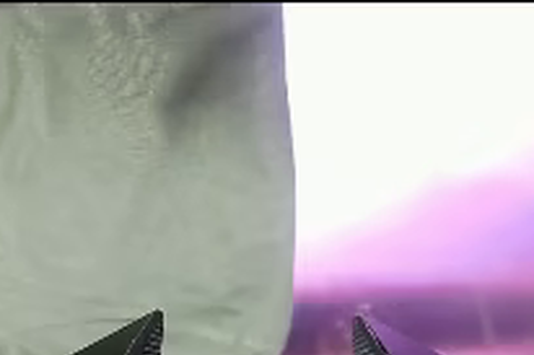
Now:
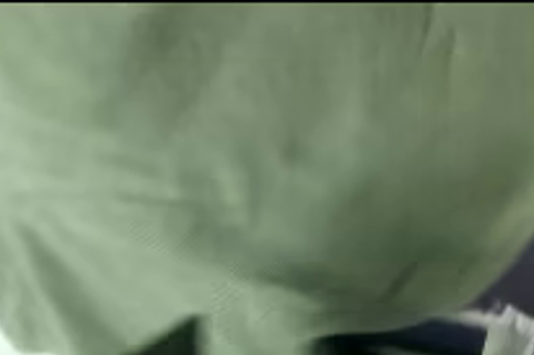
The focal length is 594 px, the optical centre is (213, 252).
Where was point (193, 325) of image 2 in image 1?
on the gripper
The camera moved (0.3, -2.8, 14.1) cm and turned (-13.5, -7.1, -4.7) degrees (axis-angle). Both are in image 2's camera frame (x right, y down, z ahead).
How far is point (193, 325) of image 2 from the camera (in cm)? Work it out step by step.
Same point in image 1: it moves with the camera, so can't triangulate
Estimated depth ≈ 16.1 cm
